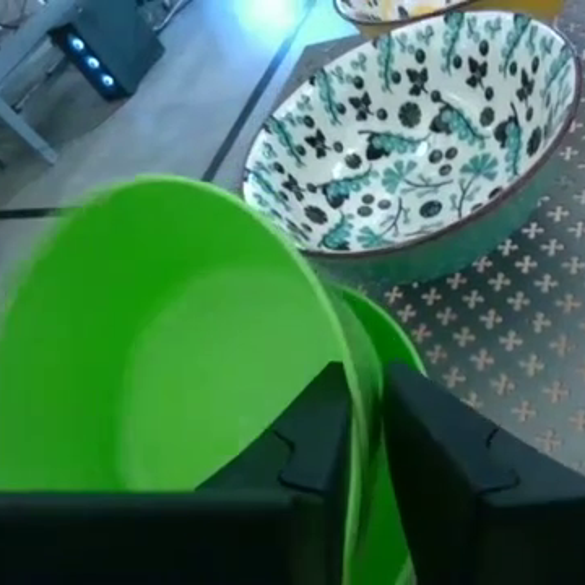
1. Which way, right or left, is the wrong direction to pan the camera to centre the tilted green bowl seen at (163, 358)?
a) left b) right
b)
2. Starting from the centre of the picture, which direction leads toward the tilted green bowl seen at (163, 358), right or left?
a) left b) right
a)
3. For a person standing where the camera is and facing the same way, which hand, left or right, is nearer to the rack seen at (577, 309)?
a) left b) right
b)
